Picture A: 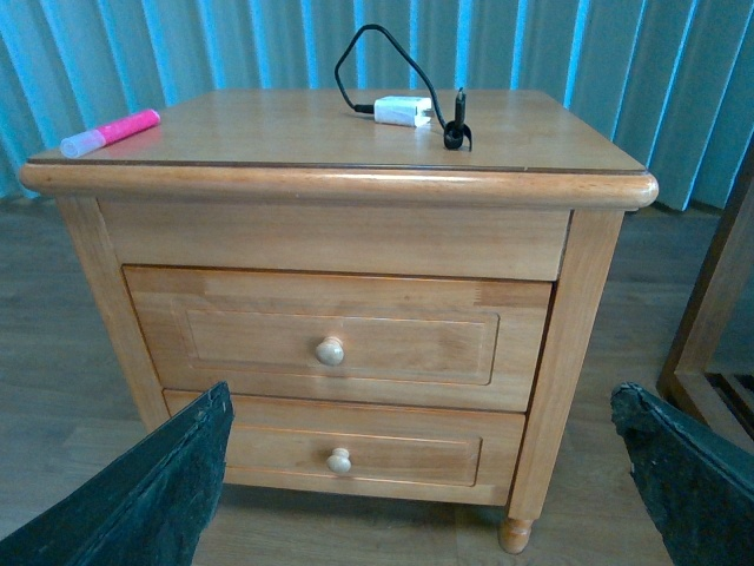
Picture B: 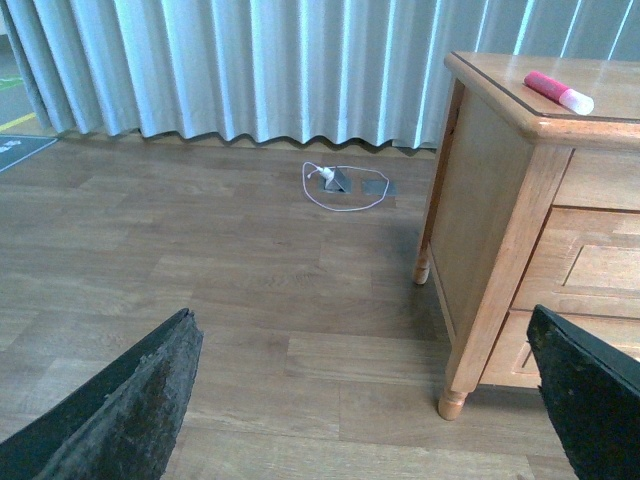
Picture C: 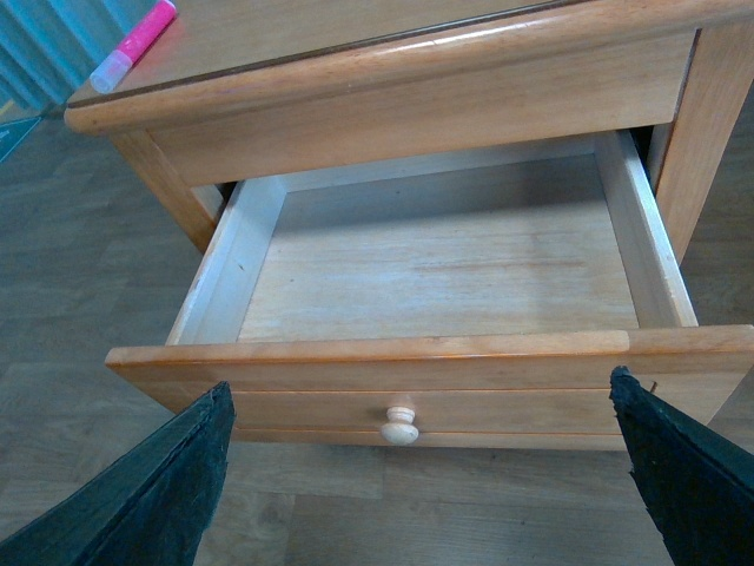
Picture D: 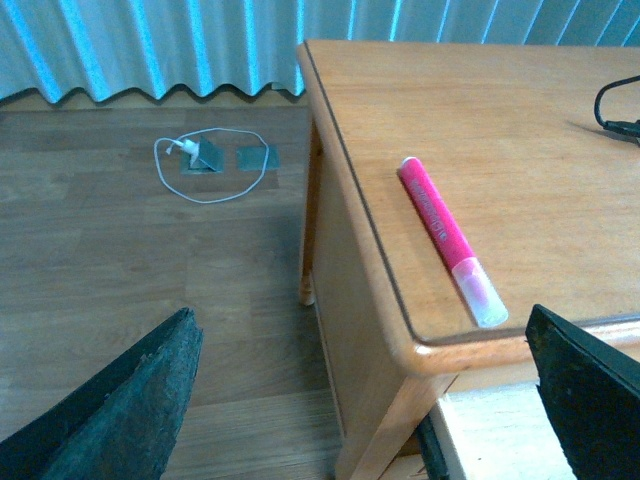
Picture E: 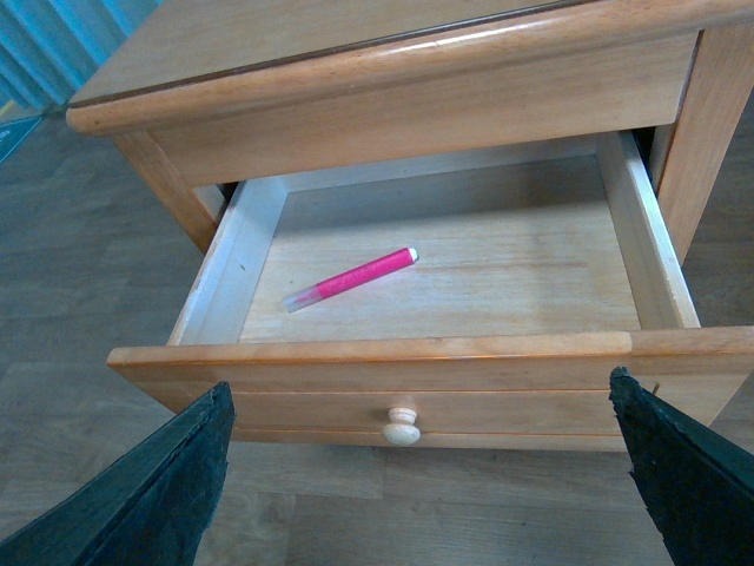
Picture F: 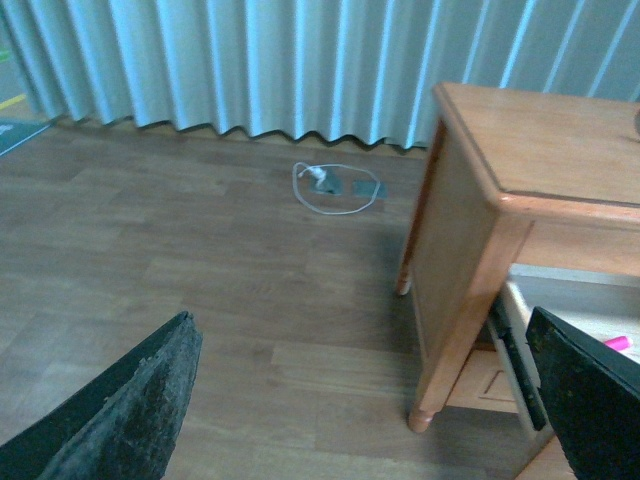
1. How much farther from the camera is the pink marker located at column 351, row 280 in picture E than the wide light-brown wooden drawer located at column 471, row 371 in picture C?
17.8 centimetres.
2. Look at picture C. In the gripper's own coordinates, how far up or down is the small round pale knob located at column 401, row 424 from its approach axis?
15.3 centimetres down.
